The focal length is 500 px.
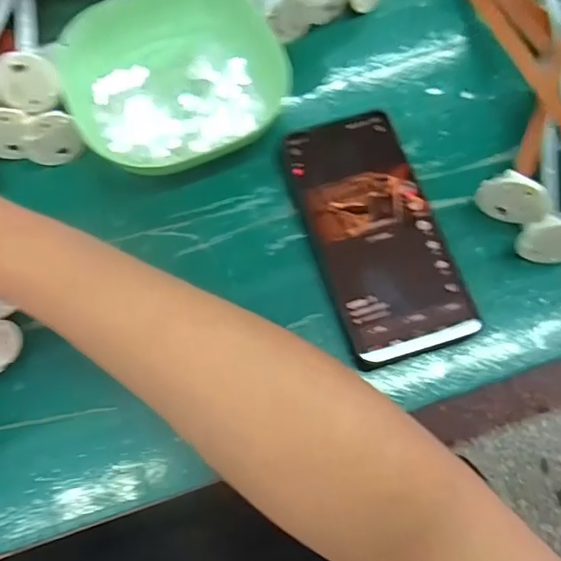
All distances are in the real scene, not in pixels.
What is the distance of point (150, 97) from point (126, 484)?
26.1cm

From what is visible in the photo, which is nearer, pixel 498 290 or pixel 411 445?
pixel 411 445

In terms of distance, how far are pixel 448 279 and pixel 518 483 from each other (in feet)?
2.768

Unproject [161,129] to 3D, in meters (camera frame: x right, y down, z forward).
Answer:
(-0.083, -0.103, 0.349)

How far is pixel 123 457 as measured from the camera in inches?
10.81

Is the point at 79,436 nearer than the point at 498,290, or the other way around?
the point at 79,436

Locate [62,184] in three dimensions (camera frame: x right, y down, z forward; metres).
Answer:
(-0.147, -0.064, 0.335)

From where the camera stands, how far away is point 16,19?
1.225 ft

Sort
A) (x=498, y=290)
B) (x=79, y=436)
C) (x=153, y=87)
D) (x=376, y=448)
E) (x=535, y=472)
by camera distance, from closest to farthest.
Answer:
(x=376, y=448), (x=79, y=436), (x=498, y=290), (x=153, y=87), (x=535, y=472)

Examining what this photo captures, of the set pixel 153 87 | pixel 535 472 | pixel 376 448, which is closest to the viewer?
pixel 376 448

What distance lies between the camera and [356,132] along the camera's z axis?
345 millimetres

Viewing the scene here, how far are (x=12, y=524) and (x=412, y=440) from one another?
218mm

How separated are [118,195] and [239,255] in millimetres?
95

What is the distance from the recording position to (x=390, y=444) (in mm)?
213

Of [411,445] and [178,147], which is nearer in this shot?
[411,445]

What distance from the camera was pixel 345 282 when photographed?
0.307 metres

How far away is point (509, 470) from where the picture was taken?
38.69 inches

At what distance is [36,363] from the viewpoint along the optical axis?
0.292 metres

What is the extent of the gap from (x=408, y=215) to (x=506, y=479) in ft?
2.829

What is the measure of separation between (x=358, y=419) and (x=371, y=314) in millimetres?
93

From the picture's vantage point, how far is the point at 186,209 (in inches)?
13.18

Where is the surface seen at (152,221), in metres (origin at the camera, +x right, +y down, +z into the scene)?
(-0.084, -0.038, 0.329)

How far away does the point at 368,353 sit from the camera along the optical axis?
0.293 m
